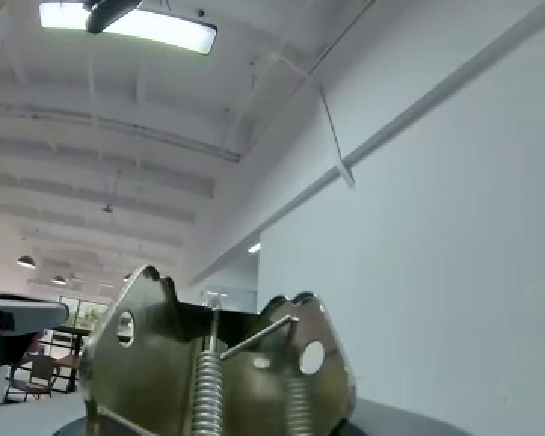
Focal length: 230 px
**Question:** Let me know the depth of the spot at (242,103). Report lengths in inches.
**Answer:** Roughly 98.8 in from the viewpoint.

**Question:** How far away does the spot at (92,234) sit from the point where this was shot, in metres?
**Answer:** Its depth is about 4.392 m.

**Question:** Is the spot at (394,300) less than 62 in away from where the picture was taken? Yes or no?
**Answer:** Yes.

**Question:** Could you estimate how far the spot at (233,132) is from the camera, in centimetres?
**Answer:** Roughly 254.4 cm.

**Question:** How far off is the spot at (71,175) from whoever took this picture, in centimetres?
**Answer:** Roughly 337.5 cm from the viewpoint.

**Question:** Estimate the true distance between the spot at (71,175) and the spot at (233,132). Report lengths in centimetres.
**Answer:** approx 351.2 cm

